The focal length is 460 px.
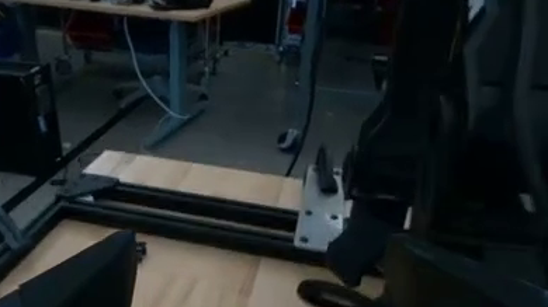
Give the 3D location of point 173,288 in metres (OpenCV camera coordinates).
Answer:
(-0.101, 0.135, 0.442)

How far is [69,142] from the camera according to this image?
245.5cm

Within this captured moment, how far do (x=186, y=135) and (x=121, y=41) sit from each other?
104.1 cm

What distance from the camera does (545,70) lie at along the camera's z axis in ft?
0.726

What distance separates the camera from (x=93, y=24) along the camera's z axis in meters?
3.227

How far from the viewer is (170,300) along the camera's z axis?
42.6 centimetres

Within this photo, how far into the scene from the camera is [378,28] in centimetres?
366.3

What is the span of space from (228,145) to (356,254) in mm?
2236

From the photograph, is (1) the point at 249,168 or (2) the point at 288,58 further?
(2) the point at 288,58

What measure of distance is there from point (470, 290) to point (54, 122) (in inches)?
95.11

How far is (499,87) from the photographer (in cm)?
21.7

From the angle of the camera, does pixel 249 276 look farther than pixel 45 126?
No

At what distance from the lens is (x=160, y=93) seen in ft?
9.576

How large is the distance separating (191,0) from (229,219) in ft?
6.778

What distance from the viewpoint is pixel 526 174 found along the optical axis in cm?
21.6

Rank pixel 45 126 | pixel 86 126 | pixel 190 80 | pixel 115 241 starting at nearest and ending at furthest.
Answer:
pixel 115 241, pixel 45 126, pixel 86 126, pixel 190 80

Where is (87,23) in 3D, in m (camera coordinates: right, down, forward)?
(-1.369, -0.961, 3.229)

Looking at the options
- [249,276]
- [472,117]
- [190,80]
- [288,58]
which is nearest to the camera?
[472,117]

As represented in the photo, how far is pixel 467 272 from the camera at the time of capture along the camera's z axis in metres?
0.086

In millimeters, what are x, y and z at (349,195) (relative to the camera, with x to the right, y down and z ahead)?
(74, 43, 470)

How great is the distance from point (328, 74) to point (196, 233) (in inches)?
135.08

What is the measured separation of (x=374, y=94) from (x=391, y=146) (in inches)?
124.09

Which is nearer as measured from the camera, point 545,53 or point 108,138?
point 545,53
